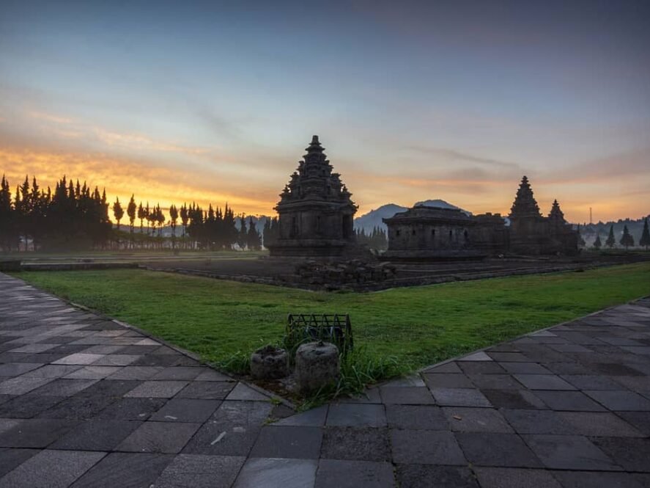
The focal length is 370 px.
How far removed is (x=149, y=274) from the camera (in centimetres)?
2464

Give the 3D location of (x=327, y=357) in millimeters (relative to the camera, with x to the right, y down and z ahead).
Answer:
(26, 1411, 4599)

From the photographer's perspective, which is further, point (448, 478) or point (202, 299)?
point (202, 299)

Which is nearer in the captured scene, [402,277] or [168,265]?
[402,277]

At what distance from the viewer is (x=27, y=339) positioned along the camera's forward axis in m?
7.05

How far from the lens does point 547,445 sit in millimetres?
3460

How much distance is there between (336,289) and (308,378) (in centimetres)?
1093

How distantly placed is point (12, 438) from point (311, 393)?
300 cm

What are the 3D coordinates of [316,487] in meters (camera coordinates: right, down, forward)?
(-0.06, 1.85, 2.80)

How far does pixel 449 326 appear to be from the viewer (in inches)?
326

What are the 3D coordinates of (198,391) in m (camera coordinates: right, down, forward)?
(-1.60, 1.86, 4.62)

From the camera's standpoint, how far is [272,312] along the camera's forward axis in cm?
995

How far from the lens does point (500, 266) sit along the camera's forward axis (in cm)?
3020

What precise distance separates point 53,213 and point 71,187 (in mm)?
7456

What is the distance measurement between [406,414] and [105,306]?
33.1ft

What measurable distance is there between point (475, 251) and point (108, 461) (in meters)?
37.3

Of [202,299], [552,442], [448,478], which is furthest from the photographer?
[202,299]

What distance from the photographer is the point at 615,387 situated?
192 inches

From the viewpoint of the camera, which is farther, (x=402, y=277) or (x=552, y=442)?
(x=402, y=277)

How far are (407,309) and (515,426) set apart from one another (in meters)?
6.94

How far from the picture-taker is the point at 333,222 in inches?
1465

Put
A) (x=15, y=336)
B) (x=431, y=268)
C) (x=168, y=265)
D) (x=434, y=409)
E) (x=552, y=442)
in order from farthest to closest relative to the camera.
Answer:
(x=168, y=265), (x=431, y=268), (x=15, y=336), (x=434, y=409), (x=552, y=442)

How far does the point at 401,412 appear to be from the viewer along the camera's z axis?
4.07m
